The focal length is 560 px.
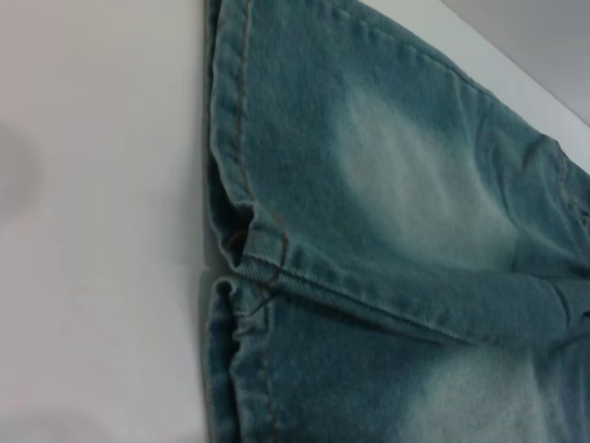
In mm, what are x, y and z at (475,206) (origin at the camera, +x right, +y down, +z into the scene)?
(119, -11, 361)

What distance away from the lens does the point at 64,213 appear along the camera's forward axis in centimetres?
17.4

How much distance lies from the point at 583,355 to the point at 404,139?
0.220 metres

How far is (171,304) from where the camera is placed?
0.191 metres

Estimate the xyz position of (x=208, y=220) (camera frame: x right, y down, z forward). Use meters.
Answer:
(-0.030, -0.001, 0.211)

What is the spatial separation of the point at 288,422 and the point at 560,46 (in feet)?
1.547

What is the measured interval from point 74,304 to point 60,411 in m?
0.030

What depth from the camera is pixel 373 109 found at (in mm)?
313

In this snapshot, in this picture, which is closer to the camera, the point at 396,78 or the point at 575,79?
the point at 396,78

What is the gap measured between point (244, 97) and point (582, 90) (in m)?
0.494

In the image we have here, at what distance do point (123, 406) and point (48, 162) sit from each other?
0.078 metres

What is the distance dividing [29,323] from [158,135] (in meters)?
0.083

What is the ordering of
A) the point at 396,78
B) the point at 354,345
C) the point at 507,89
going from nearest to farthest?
1. the point at 354,345
2. the point at 396,78
3. the point at 507,89

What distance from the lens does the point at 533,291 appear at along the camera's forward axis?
0.323 metres

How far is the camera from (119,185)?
191mm

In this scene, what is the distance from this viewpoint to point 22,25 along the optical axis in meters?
0.183

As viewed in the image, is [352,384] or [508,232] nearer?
[352,384]

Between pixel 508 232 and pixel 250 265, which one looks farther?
pixel 508 232

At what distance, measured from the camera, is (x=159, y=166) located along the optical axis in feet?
0.671

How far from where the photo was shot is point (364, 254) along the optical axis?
0.258 metres

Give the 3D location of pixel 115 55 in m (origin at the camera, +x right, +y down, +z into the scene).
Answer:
(-0.063, -0.061, 0.206)

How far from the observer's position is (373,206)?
0.285 m

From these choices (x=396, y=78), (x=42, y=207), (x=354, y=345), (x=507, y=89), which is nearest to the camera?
(x=42, y=207)
